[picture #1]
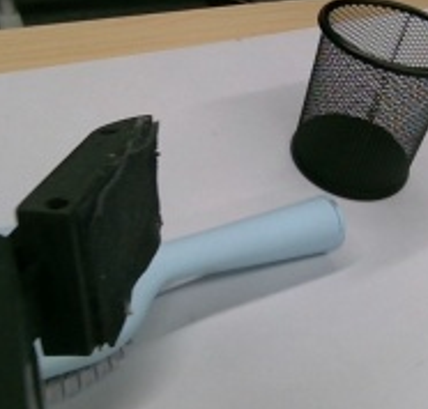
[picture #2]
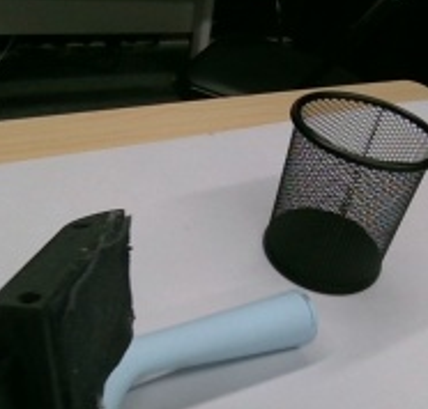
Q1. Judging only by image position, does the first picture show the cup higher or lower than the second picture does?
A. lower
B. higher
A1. B

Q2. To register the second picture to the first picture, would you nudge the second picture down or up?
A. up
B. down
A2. A

